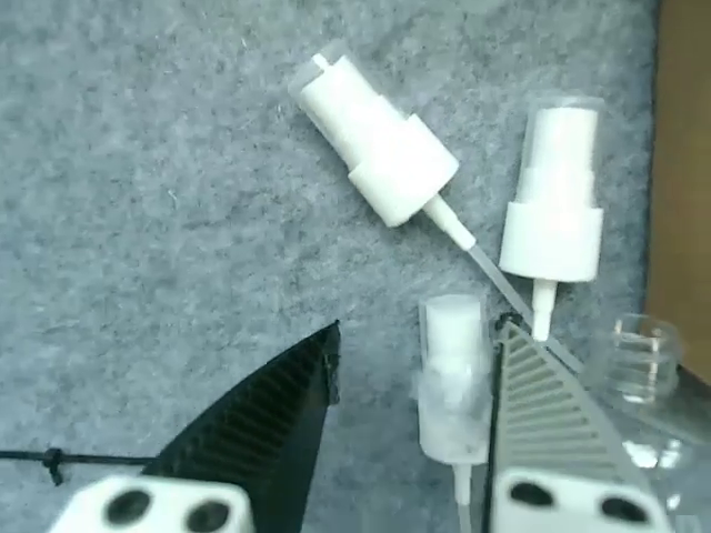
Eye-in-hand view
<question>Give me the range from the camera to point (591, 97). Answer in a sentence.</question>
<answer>Point (591, 97) sits about 12.6 cm away.</answer>
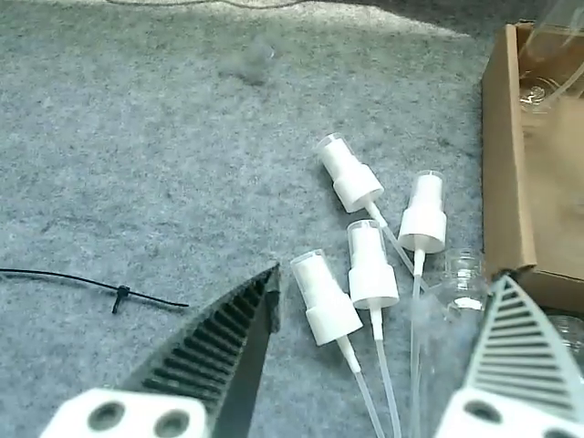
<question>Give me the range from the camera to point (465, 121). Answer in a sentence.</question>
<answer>Point (465, 121) sits about 25.6 cm away.</answer>
